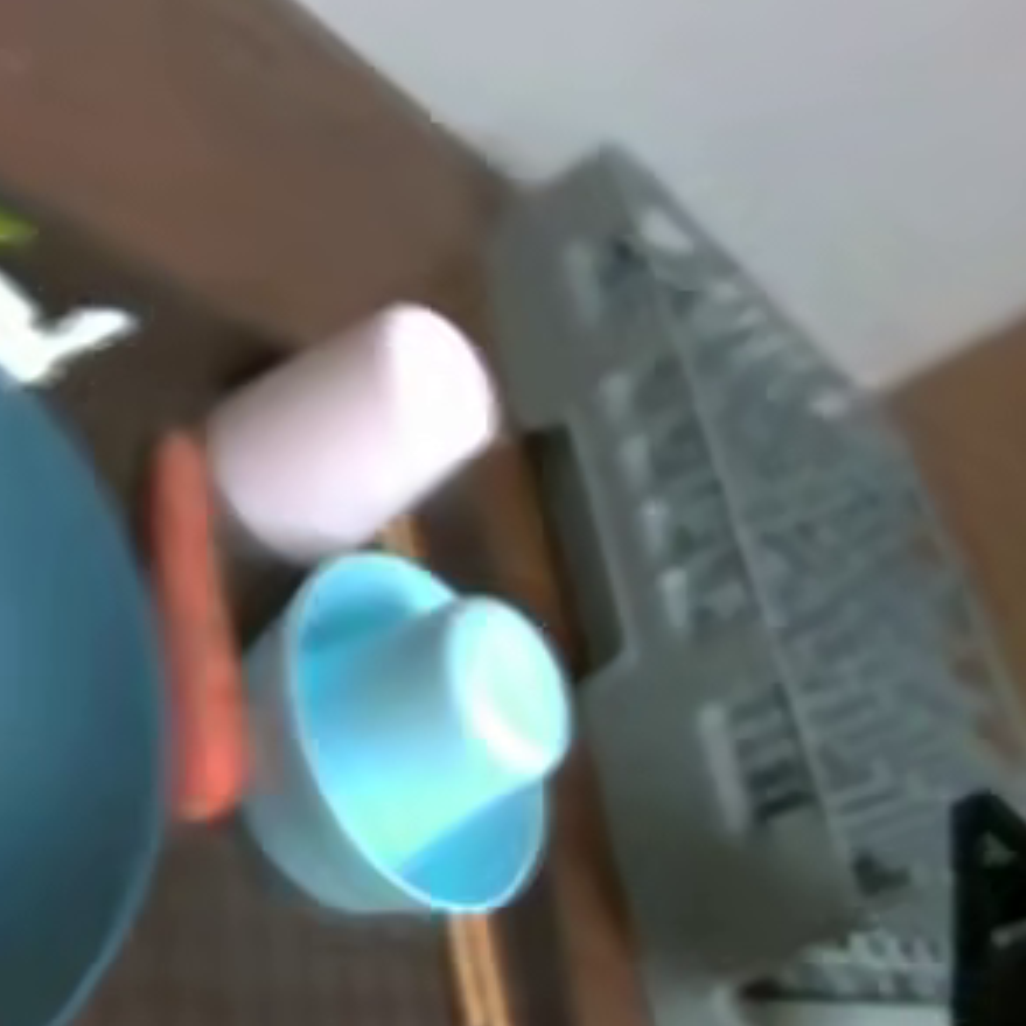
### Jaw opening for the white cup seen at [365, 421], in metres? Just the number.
0.065

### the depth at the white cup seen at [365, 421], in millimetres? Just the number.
380

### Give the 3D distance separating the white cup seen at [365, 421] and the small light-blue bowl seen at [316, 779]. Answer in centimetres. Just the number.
12.7

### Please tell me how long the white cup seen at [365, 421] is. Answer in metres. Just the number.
0.103

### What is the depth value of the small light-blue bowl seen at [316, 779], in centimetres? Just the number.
31.2

